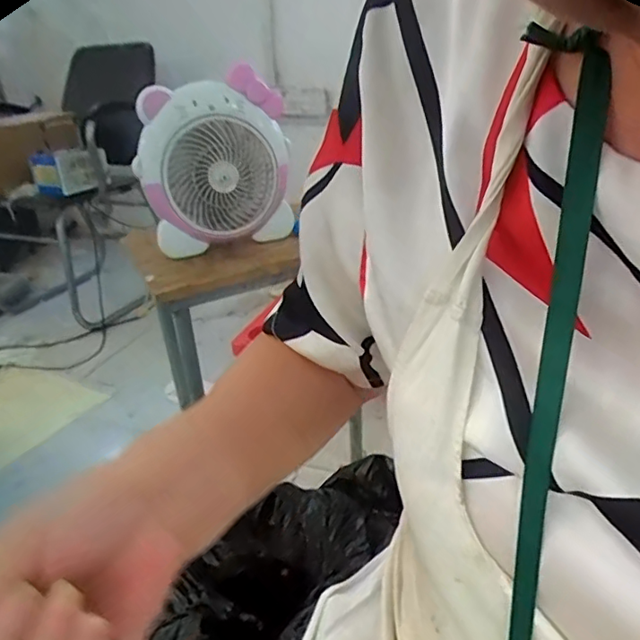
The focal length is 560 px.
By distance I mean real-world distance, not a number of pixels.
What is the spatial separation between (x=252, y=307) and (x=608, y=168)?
1.758 meters

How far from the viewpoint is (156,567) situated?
26.2cm

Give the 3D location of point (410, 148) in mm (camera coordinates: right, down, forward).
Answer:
(40, -76, 248)

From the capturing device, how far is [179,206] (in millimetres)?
918

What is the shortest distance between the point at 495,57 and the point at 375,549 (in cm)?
71.5

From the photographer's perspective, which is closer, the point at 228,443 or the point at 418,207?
the point at 418,207

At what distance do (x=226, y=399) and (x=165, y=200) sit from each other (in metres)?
0.648

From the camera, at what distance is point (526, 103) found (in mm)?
198

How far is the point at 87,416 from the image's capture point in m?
1.399

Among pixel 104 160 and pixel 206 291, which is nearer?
pixel 206 291

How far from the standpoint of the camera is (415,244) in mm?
254

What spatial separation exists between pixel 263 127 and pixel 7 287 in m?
1.655

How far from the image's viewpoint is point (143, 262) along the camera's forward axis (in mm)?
918

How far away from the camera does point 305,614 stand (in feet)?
2.221

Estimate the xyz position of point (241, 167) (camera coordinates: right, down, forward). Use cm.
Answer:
(-13.1, -25.6, 94.3)

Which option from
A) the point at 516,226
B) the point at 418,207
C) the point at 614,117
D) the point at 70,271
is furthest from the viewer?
the point at 70,271

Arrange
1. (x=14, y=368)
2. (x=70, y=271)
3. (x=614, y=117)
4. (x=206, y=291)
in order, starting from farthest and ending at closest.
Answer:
(x=70, y=271) > (x=14, y=368) > (x=206, y=291) > (x=614, y=117)

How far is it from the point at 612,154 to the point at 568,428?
0.094m

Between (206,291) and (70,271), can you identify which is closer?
(206,291)

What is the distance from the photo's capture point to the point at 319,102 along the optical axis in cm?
210.7

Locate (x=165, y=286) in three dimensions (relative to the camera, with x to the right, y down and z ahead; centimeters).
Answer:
(-24.0, -5.2, 87.4)

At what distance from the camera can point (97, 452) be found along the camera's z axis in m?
1.359

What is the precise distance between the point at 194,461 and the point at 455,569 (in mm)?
140
